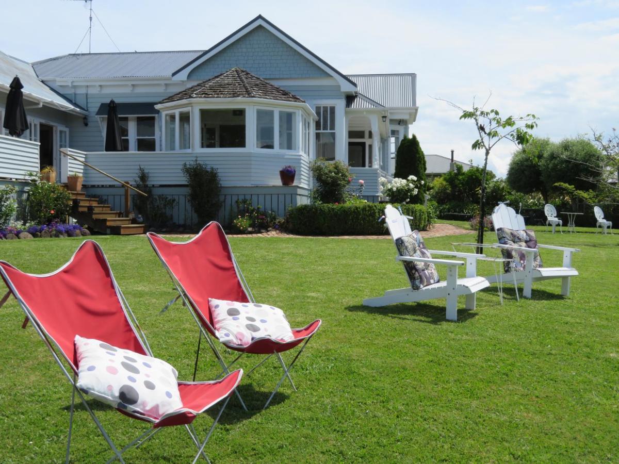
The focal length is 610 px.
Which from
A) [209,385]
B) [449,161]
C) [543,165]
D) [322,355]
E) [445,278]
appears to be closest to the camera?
[209,385]

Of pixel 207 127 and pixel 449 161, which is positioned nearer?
pixel 207 127

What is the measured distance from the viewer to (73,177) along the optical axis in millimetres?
15992

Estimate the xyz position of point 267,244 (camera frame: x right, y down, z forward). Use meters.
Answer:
(-0.89, 0.26, 12.99)

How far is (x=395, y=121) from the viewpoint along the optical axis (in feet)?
85.2

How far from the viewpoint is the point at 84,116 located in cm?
2105

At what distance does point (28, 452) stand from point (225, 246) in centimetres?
222

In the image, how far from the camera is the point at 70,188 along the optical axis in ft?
52.7

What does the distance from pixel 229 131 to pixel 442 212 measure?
50.9 feet

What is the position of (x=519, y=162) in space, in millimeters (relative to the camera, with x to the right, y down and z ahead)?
(11811, -3908, 34094)

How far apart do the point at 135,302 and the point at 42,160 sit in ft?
50.5

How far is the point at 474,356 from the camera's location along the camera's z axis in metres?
5.18

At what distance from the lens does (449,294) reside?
6.50 meters

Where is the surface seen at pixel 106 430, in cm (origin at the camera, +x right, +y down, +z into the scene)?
(-123, 121, 368)

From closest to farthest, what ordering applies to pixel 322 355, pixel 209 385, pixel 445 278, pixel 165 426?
pixel 165 426 → pixel 209 385 → pixel 322 355 → pixel 445 278

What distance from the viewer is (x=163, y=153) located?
17391mm

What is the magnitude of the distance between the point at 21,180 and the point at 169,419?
14.0 m

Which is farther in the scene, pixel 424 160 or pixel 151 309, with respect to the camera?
pixel 424 160

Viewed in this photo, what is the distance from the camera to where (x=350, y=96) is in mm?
22328

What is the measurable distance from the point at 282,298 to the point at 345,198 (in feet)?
35.4

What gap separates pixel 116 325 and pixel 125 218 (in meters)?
12.2

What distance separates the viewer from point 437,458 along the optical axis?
11.1ft

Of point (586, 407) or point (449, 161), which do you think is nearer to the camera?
point (586, 407)
